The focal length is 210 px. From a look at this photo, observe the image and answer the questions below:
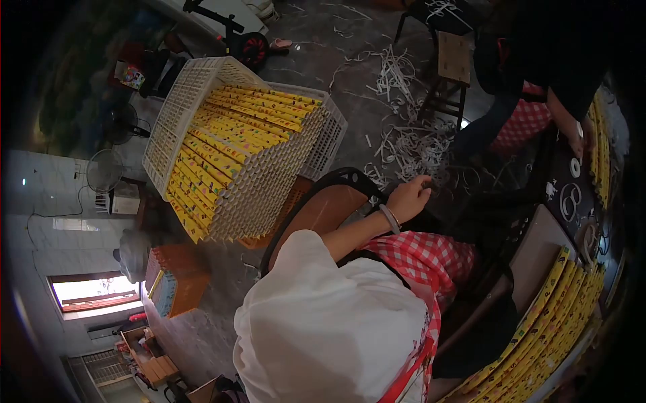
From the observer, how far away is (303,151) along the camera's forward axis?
2.950 feet

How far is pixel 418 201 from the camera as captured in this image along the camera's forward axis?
35.5cm

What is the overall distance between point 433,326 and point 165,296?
1.975 m

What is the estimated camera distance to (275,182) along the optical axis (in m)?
0.839

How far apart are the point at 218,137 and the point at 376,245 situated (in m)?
0.670

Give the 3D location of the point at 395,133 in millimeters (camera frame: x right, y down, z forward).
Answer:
(453, -426, 1173)

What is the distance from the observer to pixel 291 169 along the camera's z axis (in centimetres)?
89.3

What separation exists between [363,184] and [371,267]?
11.67 inches

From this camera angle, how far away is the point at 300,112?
30.51 inches

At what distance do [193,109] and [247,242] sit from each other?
714mm

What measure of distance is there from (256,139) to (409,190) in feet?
1.935

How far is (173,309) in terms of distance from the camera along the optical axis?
4.643 feet

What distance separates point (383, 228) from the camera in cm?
35.2

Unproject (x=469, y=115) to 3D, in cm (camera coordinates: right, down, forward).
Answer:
(99.3, -58.6, 104.9)

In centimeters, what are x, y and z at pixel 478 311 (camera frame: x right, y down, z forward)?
(40.0, 28.1, 35.8)

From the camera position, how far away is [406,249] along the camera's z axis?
429mm

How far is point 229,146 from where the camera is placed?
0.646 metres
